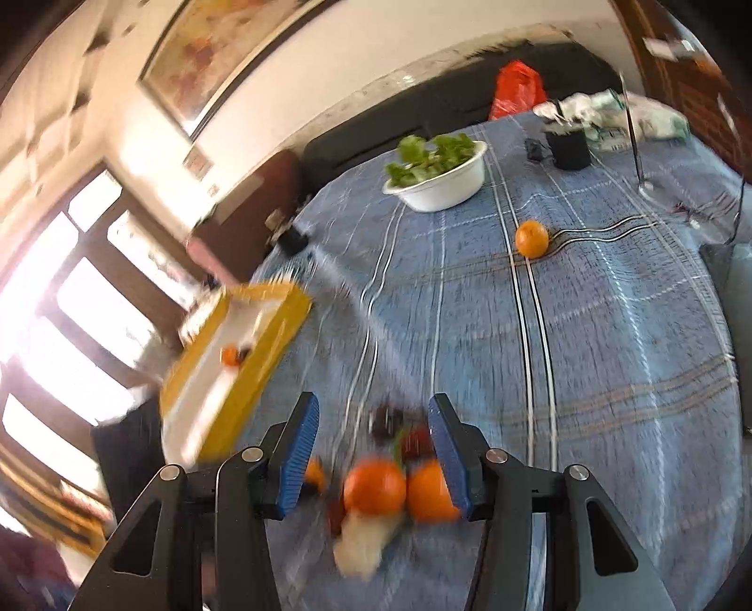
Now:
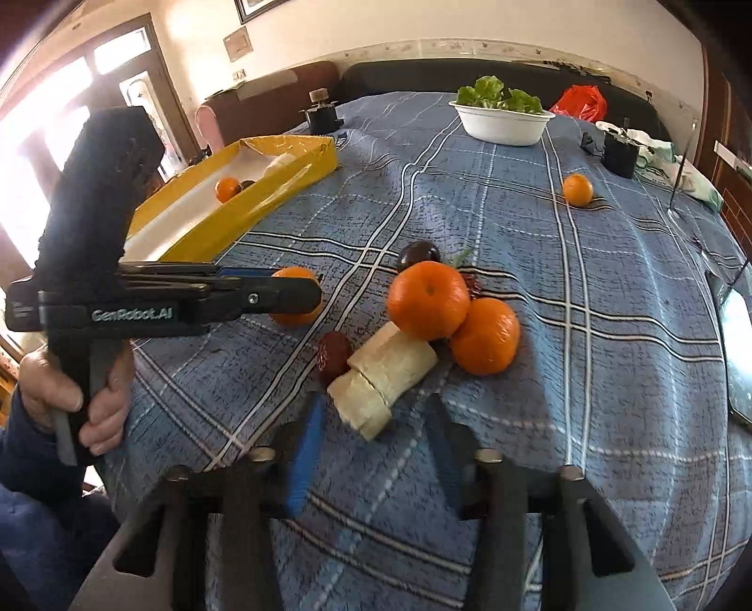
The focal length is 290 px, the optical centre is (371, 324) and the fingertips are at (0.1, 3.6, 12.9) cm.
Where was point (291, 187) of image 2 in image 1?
[278, 348]
